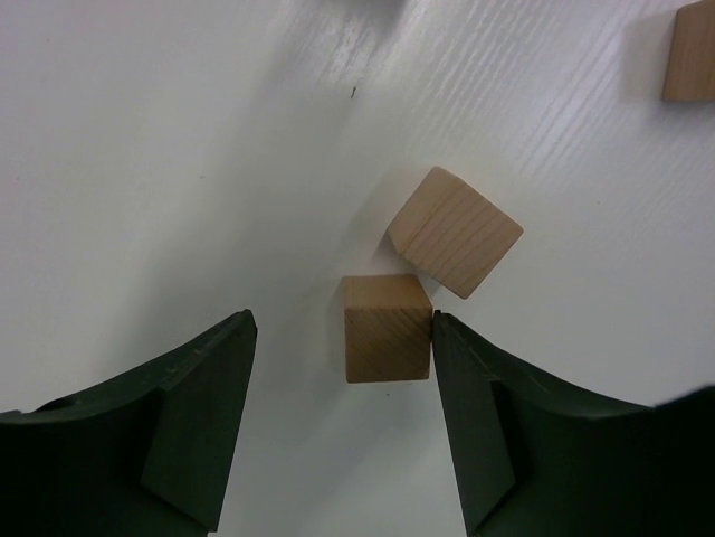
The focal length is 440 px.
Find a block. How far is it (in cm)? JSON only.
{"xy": [450, 232], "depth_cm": 13.7}
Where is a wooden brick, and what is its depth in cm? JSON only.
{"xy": [690, 64], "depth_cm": 14.2}
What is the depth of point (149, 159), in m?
0.152
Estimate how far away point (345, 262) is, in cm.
16.9
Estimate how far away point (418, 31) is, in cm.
14.4
